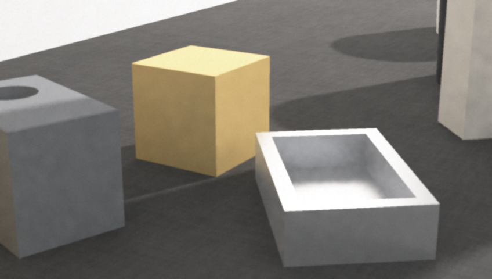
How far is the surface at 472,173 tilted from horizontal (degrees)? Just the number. 0
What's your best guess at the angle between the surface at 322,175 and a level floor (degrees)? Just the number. 0
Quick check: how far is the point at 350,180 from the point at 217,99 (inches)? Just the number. 3
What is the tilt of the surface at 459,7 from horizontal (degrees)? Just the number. 90
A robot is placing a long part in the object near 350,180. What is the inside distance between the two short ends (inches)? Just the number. 3
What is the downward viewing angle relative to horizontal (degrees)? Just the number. 18
